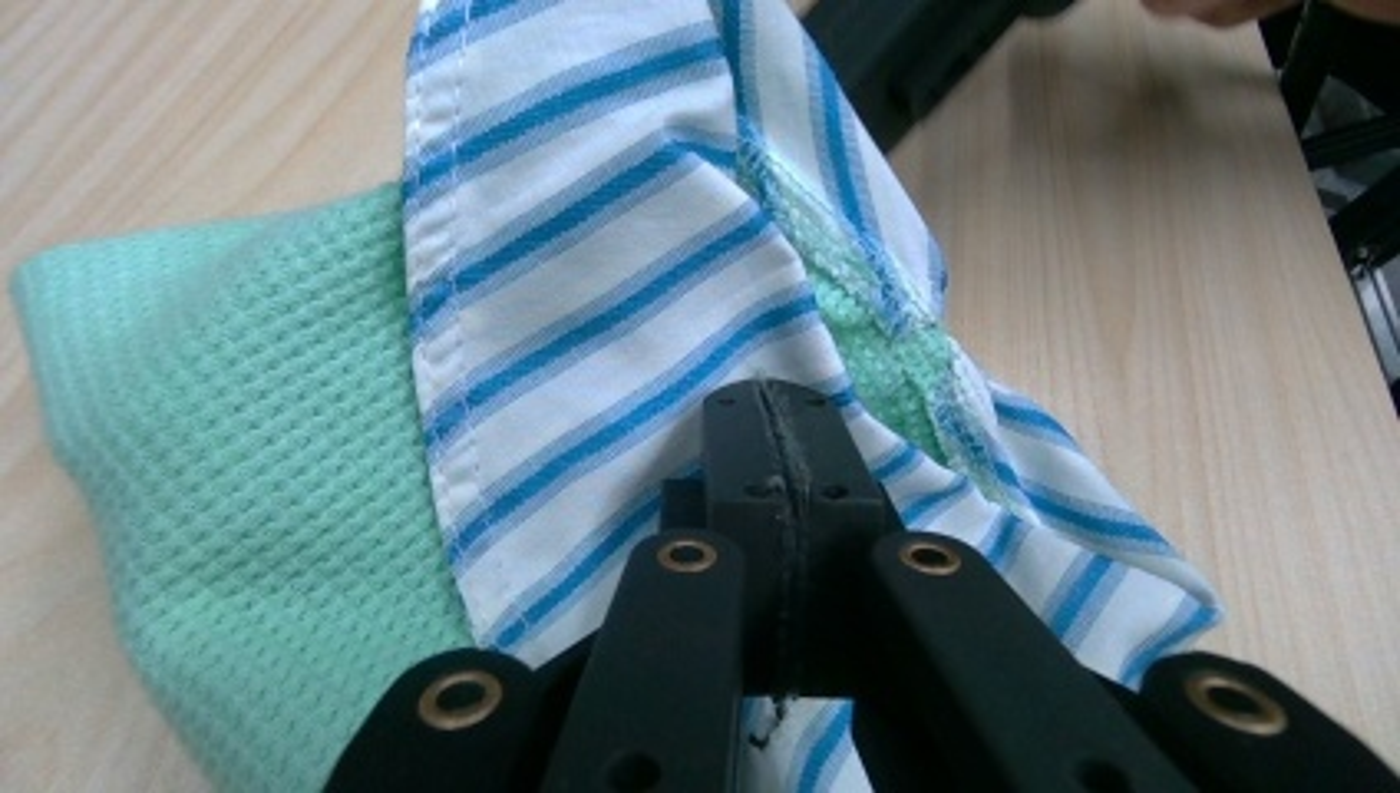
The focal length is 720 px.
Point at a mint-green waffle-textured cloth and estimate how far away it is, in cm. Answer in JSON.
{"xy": [216, 332], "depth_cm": 9.7}
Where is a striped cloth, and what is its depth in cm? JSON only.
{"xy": [671, 246], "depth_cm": 9.2}
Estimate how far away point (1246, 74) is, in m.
0.22
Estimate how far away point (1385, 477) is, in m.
0.15
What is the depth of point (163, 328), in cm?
9.8
